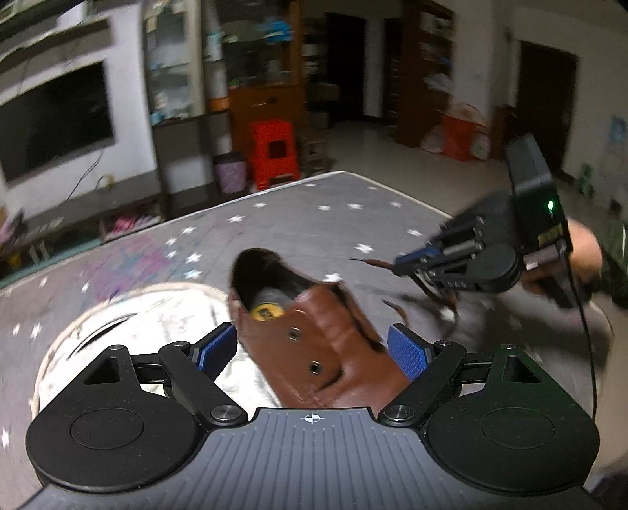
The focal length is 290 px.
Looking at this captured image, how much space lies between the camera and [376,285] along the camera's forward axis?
37.8cm

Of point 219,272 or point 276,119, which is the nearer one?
point 219,272

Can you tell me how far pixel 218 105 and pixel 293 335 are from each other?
217.3 centimetres

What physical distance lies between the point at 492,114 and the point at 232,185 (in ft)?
11.77

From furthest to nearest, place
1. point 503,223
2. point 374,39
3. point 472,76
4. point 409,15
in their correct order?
point 374,39, point 472,76, point 409,15, point 503,223

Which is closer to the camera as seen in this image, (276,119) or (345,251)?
(345,251)

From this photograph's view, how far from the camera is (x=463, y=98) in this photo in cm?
320.5

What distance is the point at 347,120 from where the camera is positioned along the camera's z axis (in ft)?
15.94

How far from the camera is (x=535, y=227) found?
16.6cm

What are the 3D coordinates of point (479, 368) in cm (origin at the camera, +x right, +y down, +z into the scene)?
(5.4, 3.6, 7.8)

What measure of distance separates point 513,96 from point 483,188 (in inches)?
88.48

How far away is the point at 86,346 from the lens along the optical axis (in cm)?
27.6

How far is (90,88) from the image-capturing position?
135.7 cm

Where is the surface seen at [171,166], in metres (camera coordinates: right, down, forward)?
(-1.102, -0.718, 2.038)

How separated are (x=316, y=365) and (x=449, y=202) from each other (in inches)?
93.55

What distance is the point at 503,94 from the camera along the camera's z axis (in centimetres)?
309.7

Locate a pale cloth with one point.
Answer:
[157,322]

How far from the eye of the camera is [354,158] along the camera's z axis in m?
3.04

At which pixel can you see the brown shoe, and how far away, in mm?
(314,345), 201 mm
